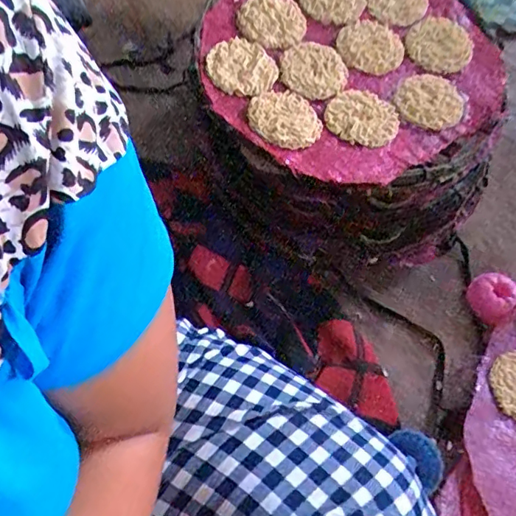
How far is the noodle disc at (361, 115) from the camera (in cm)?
56.0
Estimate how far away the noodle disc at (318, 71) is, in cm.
58.9
